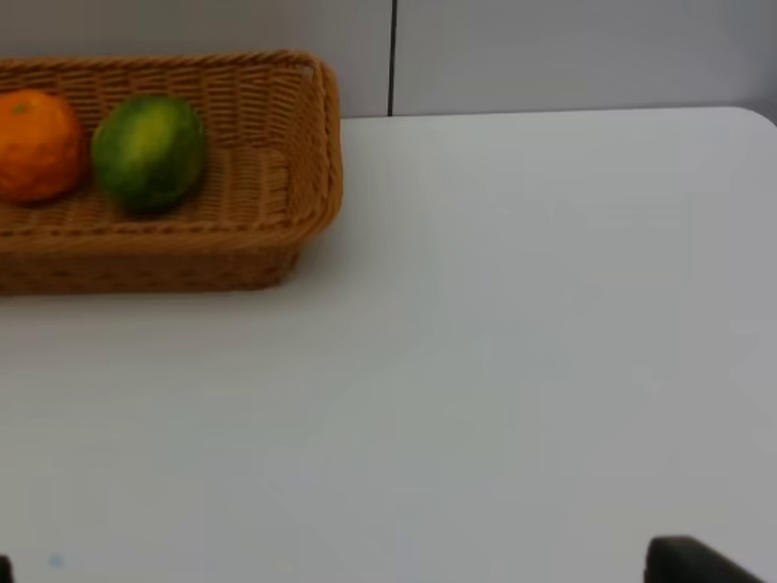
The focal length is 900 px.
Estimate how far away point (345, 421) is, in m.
0.482
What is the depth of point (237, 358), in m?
0.517
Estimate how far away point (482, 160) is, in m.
0.639
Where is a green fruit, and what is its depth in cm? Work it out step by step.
Position in the image: (148, 148)
Opposite edges: (148, 97), (148, 210)
Size in pixels = 210 - 97 = 113 px
Actual size ≈ 7.0 cm
Distance from the camera = focal length · actual size / size in pixels = 900 · 7.0 / 113 = 55.8 cm
